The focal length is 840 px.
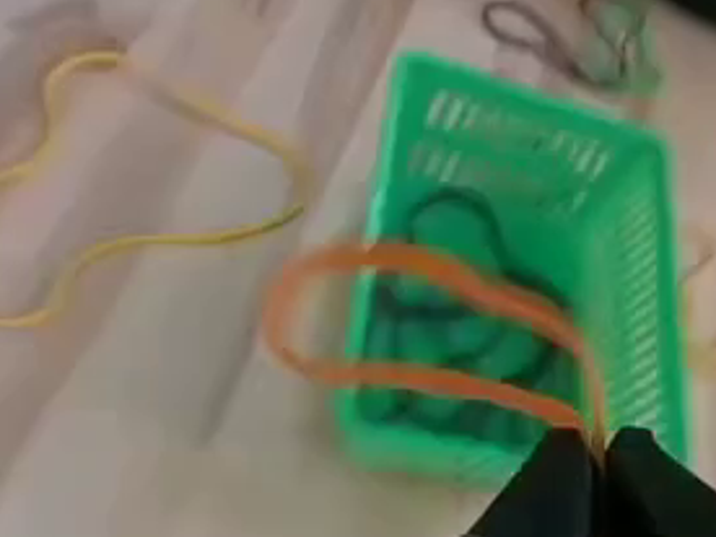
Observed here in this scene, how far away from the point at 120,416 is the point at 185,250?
0.07m

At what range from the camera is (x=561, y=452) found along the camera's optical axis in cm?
9.4

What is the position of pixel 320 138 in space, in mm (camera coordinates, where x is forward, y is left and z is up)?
(356, 13, 52)

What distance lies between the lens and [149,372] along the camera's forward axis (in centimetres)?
28.7

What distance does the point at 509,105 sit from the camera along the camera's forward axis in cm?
32.2

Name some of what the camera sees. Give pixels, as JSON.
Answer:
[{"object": "orange rubber band", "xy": [403, 322]}]

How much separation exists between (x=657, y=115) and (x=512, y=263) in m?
0.14

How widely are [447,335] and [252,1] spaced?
0.17 m

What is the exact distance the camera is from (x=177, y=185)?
1.076ft

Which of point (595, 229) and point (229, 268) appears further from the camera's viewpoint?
point (595, 229)

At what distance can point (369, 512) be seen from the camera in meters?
0.28

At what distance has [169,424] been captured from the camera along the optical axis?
0.917ft

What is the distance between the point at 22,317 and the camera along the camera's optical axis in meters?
0.29

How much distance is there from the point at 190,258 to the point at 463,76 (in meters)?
0.12

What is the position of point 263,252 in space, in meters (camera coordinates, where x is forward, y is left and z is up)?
(0.321, 0.033, 0.005)

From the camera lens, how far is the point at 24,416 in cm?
27.1

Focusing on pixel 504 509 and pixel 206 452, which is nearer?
pixel 504 509
